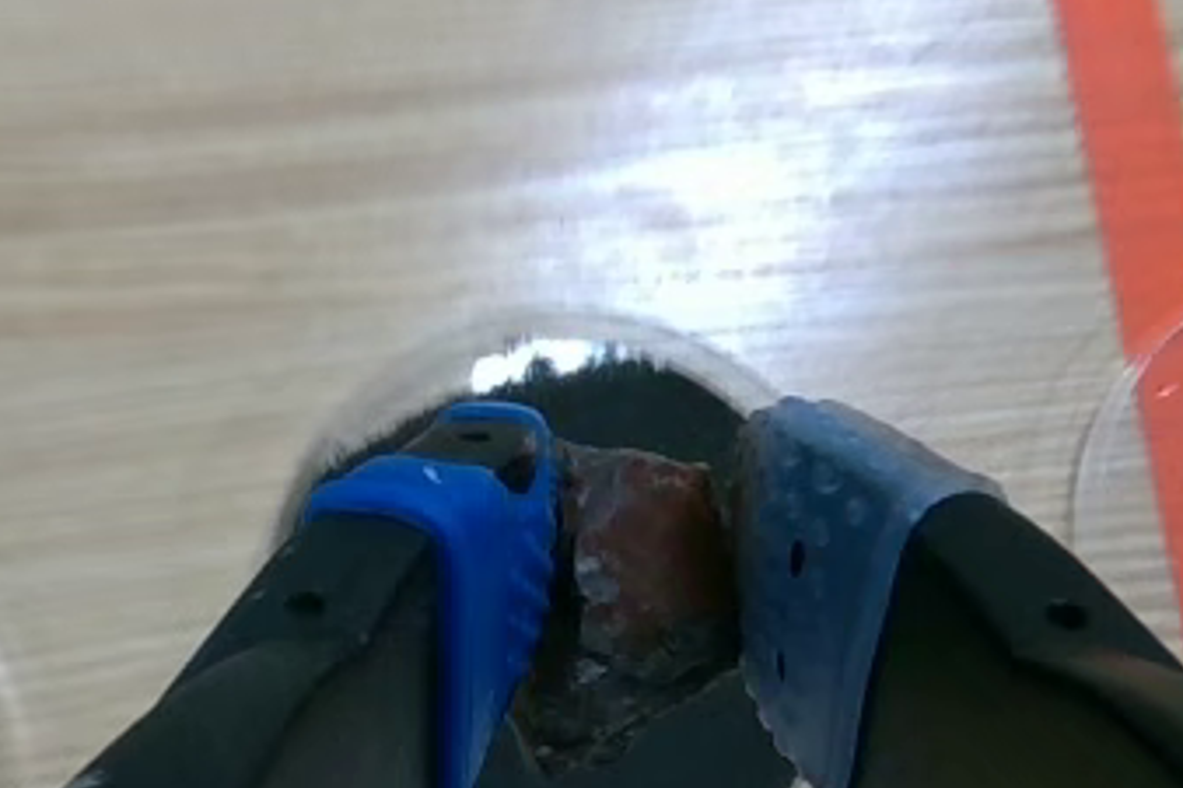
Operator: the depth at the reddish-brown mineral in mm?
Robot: 146 mm
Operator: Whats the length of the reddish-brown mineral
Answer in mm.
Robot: 33 mm
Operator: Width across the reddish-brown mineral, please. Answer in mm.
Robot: 20 mm
